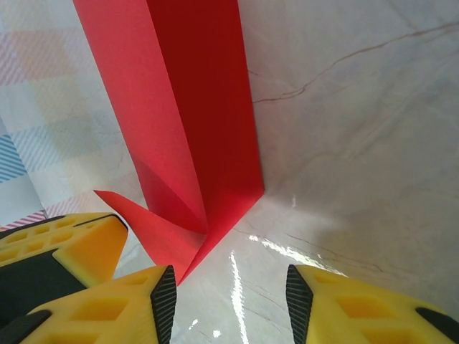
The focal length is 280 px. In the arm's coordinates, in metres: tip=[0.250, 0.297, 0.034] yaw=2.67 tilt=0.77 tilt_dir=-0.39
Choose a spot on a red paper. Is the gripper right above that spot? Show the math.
Red paper: pixel (169, 56)
Where the gripper would land: (273, 241)
Error right in the picture: about -0.025 m
Error up in the picture: about 0.067 m
Picture right, in the arm's axes = (cos(yaw), sin(yaw)) = (cos(2.67), sin(2.67)) = (-0.891, 0.454)
Picture up, in the arm's axes = (-sin(yaw), cos(yaw)) = (-0.454, -0.891)
Move = error right * picture right + error up * picture up = -0.025 * (-0.891, 0.454) + 0.067 * (-0.454, -0.891) = (-0.008, -0.071) m
New position = tip + move = (0.250, 0.297) + (-0.008, -0.071) = (0.242, 0.226) m
Length of the move = sqrt((-0.008)^2 + (-0.071)^2) = 0.071 m
Lined up (within 0.02 m)? 0.071 >= 0.02, so no
